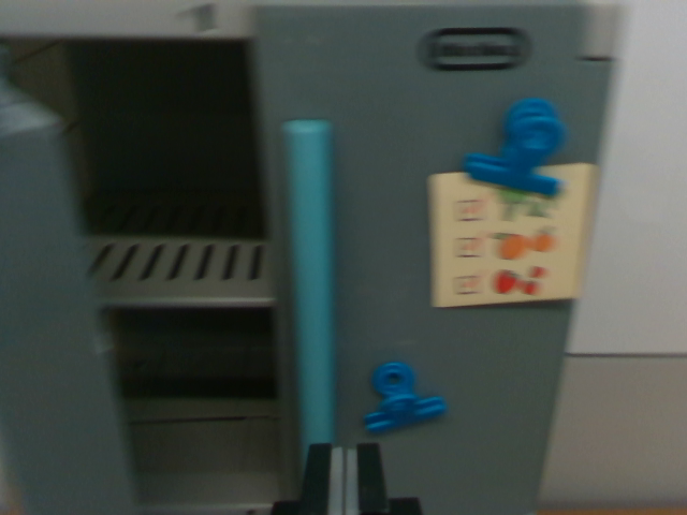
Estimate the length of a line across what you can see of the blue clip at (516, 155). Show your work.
Physical size ≈ 4.4 cm
Endpoints: (510, 188), (527, 99)
Size in the image = √((527 - 510)² + (188 - 99)²) = 91 px
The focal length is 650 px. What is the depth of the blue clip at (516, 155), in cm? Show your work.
Depth = focal length × physical size / size in the image = 650 × 4.4 / 91 = 31.4 cm
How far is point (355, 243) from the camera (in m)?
0.348
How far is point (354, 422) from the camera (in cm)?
40.6
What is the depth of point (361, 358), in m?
0.384
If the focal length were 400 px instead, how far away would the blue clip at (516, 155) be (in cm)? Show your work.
Depth = focal length × physical size / size in the image = 400 × 4.4 / 91 = 19.3 cm
